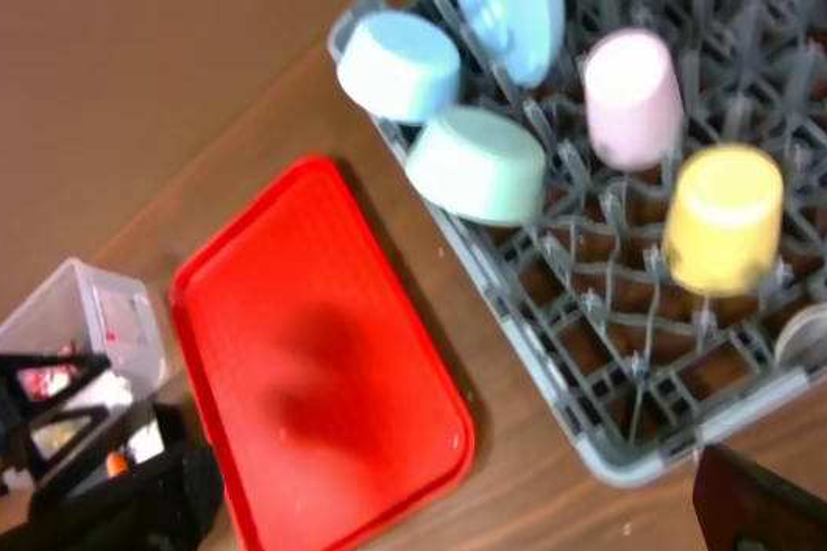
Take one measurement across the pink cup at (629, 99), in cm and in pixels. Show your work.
Actual size ≈ 6.5 cm
Endpoints: (587, 103), (679, 95)
Size in pixels = sqrt((679 - 587)^2 + (103 - 95)^2) = 92 px
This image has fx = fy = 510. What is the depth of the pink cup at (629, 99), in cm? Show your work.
Distance from the camera = focal length * actual size / size in pixels = 510 * 6.5 / 92 = 36.0 cm
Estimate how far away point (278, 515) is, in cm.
53.7
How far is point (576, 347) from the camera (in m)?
0.438
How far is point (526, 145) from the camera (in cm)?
40.2
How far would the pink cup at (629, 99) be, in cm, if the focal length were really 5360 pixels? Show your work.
Distance from the camera = focal length * actual size / size in pixels = 5360 * 6.5 / 92 = 378.7 cm
